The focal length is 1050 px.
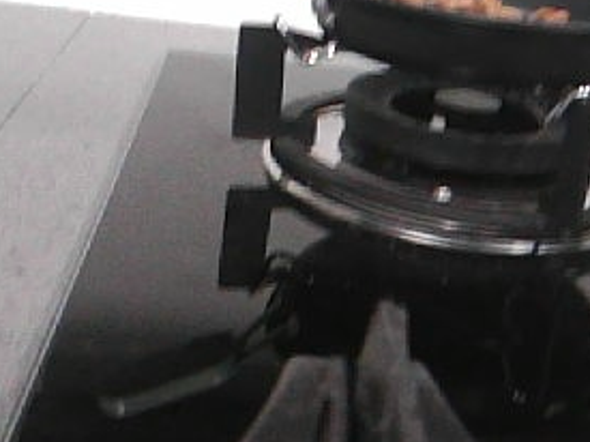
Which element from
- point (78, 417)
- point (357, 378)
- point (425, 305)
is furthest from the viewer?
point (425, 305)

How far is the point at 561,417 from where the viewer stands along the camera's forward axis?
29.7cm

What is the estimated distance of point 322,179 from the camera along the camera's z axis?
425 millimetres

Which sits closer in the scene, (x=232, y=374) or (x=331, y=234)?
(x=232, y=374)

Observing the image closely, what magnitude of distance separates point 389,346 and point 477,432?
18.0cm

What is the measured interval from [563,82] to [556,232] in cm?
6.0

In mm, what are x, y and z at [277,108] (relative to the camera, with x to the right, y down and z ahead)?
(-7, -48, 449)

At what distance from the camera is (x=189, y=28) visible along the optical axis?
72.0 centimetres

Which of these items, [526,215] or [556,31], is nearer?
[556,31]

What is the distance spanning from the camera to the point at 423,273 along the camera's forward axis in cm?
37.6

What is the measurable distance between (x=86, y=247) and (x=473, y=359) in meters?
0.141

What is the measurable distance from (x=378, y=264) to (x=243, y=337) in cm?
7.5

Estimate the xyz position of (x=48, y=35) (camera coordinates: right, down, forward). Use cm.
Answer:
(-15.1, -11.5, 65.9)

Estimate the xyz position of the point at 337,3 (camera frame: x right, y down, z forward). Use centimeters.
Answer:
(1.7, -8.4, 40.2)

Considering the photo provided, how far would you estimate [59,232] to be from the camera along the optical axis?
394mm

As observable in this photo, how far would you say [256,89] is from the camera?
0.443 meters

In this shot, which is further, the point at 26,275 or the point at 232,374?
the point at 26,275

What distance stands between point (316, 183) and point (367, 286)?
0.247 feet

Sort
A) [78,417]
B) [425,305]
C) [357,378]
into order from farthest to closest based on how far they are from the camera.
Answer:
[425,305]
[78,417]
[357,378]

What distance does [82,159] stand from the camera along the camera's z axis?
466 millimetres

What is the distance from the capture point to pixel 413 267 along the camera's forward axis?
381 millimetres

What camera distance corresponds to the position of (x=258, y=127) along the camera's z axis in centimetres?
45.1

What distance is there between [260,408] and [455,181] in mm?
163
